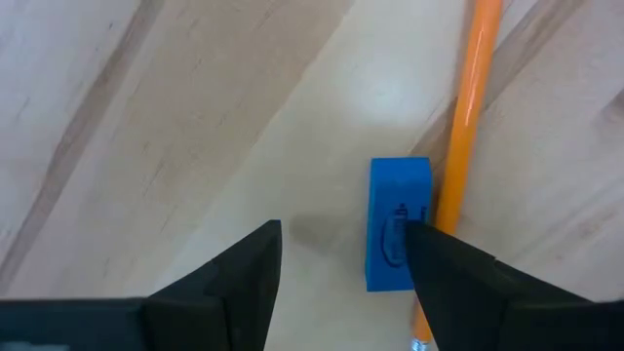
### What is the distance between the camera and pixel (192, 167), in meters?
About 0.106 meters.

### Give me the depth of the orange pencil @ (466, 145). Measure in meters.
About 0.100 meters.

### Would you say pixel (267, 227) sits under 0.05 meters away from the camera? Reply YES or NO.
NO.

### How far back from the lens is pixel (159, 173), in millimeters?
About 107 millimeters.

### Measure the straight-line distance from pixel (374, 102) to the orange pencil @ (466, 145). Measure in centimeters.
About 3.2 centimeters.

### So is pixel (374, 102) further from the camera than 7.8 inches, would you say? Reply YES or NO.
NO.

